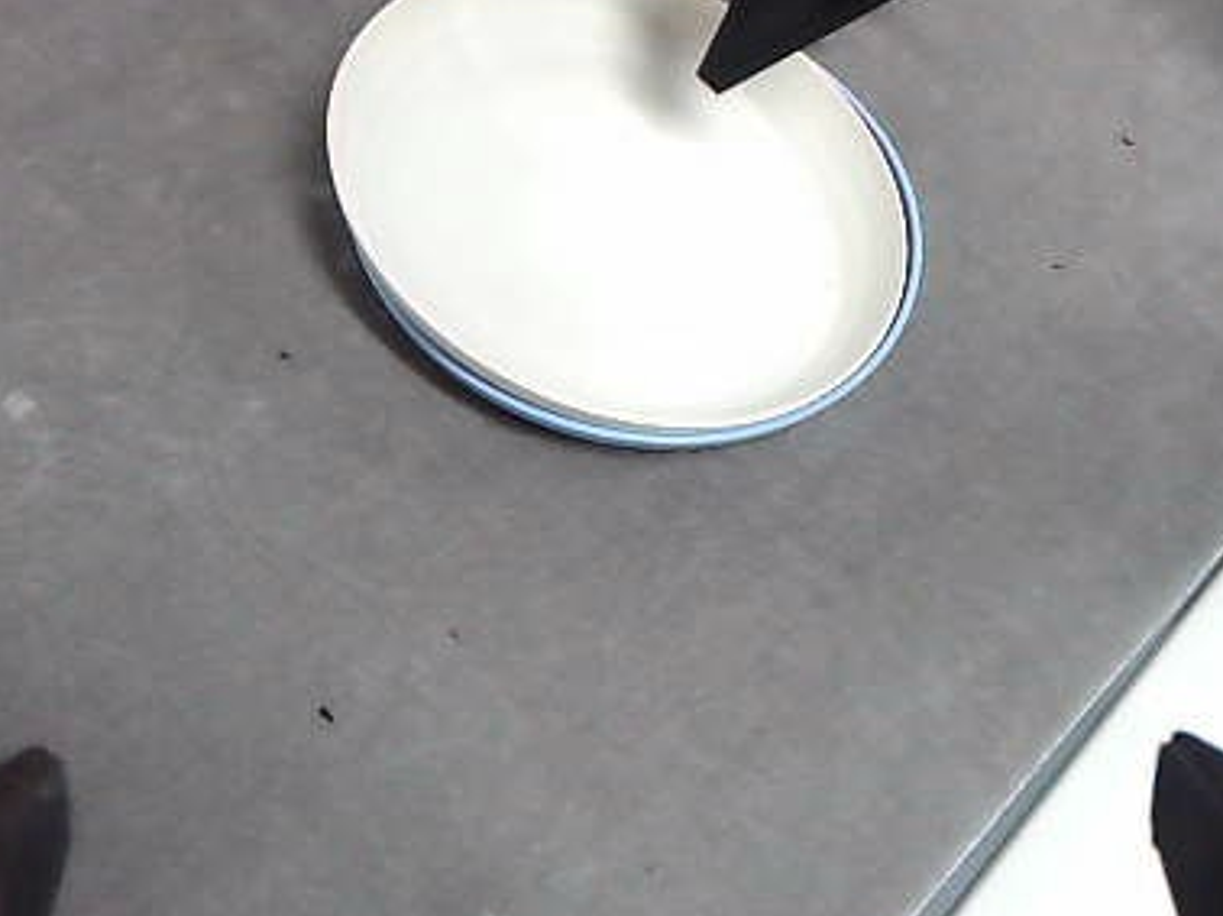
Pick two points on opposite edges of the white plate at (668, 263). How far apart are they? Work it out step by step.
Physical size ≈ 20.6 cm
Edge pixels: (359, 39), (868, 373)
Size in the image = √((868 − 359)² + (373 − 39)²) = 609 px
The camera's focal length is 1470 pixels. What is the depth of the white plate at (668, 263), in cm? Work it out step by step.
Depth = focal length × physical size ÷ size in the image = 1470 × 20.6 ÷ 609 = 49.7 cm
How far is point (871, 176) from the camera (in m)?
0.53
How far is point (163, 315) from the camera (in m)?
0.47
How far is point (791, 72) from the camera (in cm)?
54.9
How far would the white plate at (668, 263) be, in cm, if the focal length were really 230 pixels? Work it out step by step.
Depth = focal length × physical size ÷ size in the image = 230 × 20.6 ÷ 609 = 7.8 cm
